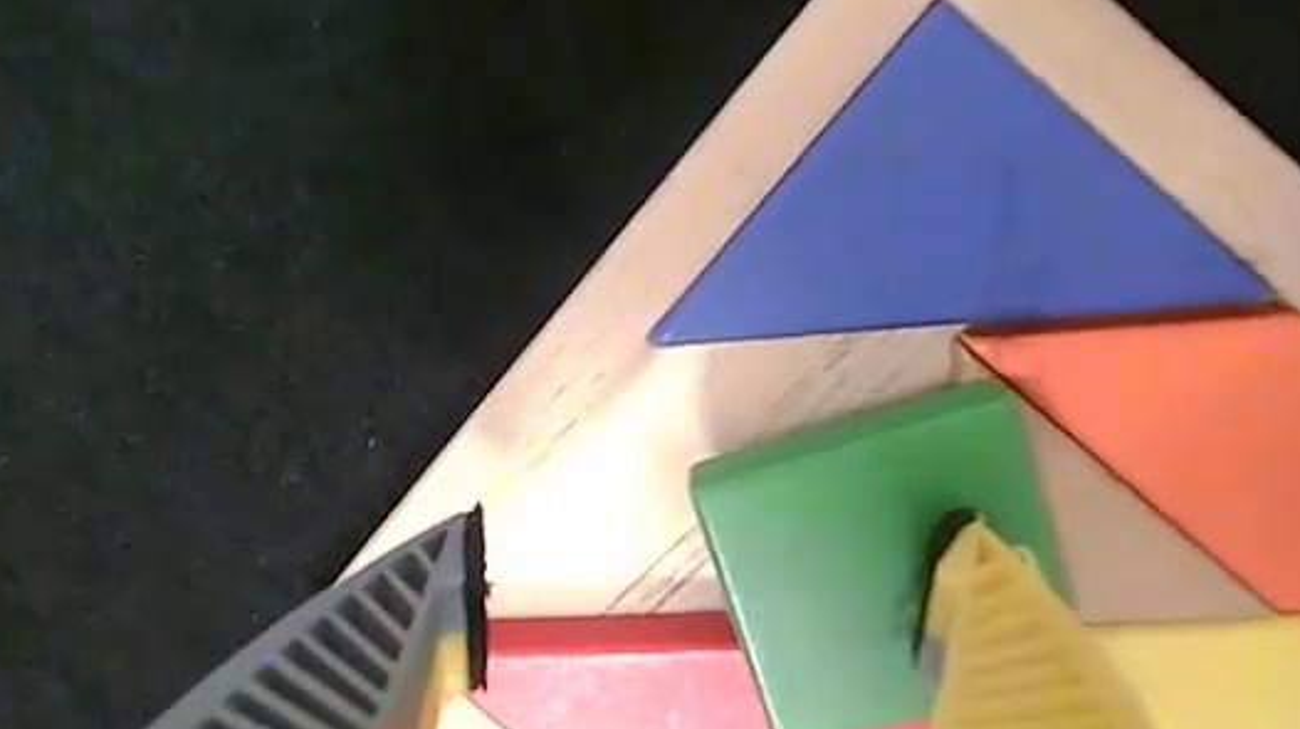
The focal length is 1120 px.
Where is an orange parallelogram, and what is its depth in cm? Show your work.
Position in the image: (1185, 431)
Edges: (1143, 496), (1294, 313)
Span in the image = sqrt((1294 - 1143)^2 + (496 - 313)^2) = 237 px
Real span ≈ 2.5 cm
Distance = focal length * real span / span in the image = 1120 * 2.5 / 237 = 11.8 cm
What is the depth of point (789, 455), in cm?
12.6
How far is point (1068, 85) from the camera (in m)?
0.118
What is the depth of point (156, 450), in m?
0.147
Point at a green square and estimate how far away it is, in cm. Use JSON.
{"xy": [863, 554], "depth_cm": 12.7}
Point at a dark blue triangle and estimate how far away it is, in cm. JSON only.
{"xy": [962, 196], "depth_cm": 12.2}
